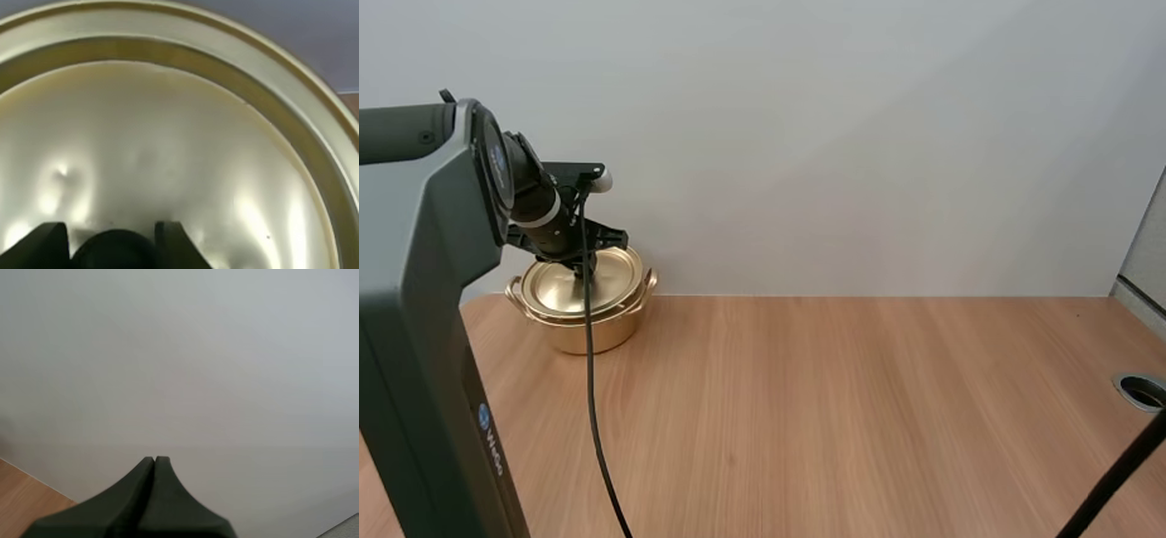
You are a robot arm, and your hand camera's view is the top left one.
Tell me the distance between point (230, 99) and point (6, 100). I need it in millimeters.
The actual distance between point (230, 99) and point (6, 100) is close to 74 mm.
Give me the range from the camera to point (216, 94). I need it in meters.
The estimated depth of point (216, 94) from the camera is 0.157 m.
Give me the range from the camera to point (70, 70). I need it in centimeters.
Point (70, 70) is at a depth of 15.7 cm.
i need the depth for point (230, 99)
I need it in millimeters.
Point (230, 99) appears at a camera distance of 157 mm.
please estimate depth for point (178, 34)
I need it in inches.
Measured from the camera, point (178, 34) is 5.9 in away.
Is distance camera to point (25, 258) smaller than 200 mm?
yes
